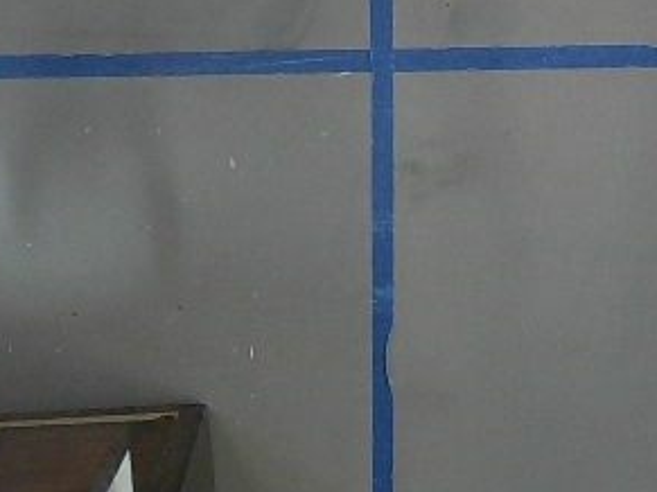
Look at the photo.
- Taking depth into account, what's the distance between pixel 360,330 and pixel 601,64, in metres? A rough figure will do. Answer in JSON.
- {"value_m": 0.16}
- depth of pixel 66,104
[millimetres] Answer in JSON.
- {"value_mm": 458}
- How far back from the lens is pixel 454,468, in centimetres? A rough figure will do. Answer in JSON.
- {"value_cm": 49}
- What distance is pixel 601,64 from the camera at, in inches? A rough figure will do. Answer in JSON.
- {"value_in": 18}
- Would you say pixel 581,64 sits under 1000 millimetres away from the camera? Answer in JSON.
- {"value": true}
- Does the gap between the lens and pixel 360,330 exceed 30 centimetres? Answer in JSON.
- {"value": true}
